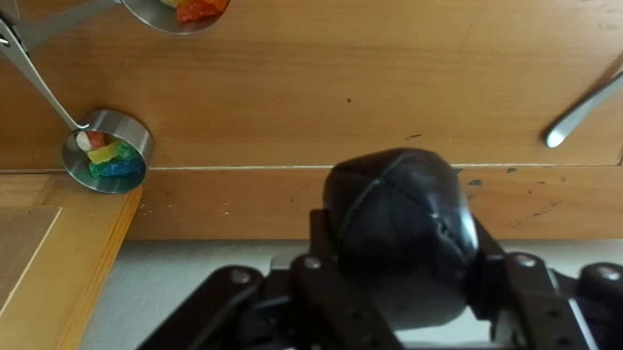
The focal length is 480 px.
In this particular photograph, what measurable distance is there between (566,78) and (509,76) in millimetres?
38

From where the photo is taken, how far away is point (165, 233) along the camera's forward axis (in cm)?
43.6

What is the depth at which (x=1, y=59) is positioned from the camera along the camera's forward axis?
339 millimetres

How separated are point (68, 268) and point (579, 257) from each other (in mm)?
418

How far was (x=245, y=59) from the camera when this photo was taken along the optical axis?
32.9 cm

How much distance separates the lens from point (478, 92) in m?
0.335

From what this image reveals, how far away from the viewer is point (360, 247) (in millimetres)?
137

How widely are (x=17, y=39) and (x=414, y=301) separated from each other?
0.289m

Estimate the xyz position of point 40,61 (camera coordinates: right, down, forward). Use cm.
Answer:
(-19.3, -8.1, 33.6)

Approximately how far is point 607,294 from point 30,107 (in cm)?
38.8

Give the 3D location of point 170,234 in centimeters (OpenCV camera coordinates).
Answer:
(-13.0, 5.5, 43.7)

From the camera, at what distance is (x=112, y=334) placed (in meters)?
0.385

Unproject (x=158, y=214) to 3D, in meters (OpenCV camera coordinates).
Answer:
(-0.137, 0.035, 0.421)

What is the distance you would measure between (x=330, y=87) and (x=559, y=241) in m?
0.265

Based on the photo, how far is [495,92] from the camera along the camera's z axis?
0.335m

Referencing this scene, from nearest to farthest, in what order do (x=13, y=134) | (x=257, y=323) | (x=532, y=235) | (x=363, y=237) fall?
(x=257, y=323) → (x=363, y=237) → (x=13, y=134) → (x=532, y=235)

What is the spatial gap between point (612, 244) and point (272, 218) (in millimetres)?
309

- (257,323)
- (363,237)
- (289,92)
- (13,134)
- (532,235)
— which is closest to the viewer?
(257,323)

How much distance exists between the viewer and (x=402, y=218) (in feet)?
0.448

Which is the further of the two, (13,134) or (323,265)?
(13,134)

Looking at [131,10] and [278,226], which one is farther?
[278,226]

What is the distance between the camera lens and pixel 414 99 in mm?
341

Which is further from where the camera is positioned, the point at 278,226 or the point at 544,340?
the point at 278,226
